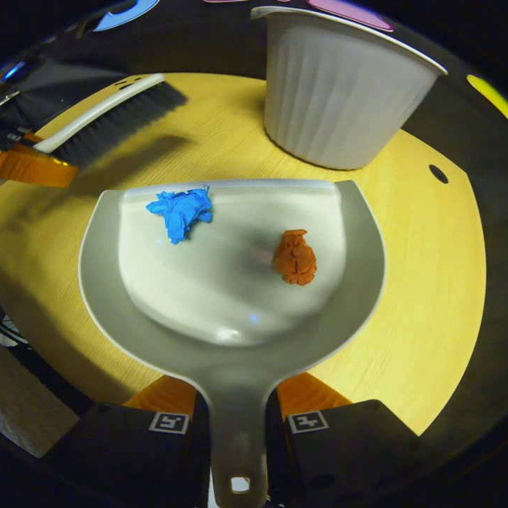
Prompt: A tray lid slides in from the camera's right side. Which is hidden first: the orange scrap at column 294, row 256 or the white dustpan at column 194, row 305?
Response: the orange scrap

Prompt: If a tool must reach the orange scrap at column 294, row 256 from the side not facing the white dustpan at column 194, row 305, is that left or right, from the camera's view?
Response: right

